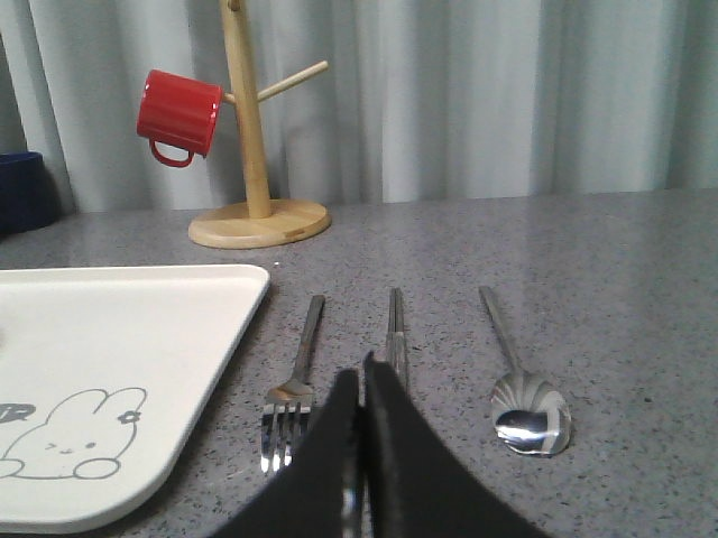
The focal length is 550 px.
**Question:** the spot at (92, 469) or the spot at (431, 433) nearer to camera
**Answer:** the spot at (431, 433)

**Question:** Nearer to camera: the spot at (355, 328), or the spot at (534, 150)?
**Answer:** the spot at (355, 328)

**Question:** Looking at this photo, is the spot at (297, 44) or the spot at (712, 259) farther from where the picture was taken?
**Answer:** the spot at (297, 44)

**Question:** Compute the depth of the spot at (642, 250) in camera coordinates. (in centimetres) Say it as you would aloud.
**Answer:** forty-eight centimetres

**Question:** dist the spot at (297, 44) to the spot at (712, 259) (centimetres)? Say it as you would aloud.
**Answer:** forty-six centimetres

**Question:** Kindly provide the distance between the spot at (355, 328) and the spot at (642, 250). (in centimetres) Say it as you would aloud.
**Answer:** twenty-seven centimetres

